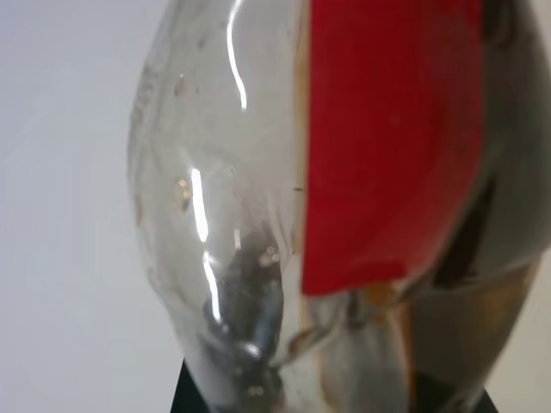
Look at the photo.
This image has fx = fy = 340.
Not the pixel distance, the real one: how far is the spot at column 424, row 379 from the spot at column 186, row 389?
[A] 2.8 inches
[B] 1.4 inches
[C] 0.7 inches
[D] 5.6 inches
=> [A]
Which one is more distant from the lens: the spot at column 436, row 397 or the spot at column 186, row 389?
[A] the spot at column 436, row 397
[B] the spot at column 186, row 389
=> [A]
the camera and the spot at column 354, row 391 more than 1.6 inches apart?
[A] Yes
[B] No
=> [A]
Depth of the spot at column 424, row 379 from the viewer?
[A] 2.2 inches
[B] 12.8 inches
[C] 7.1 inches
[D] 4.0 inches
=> [D]
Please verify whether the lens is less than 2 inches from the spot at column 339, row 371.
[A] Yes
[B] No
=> [B]
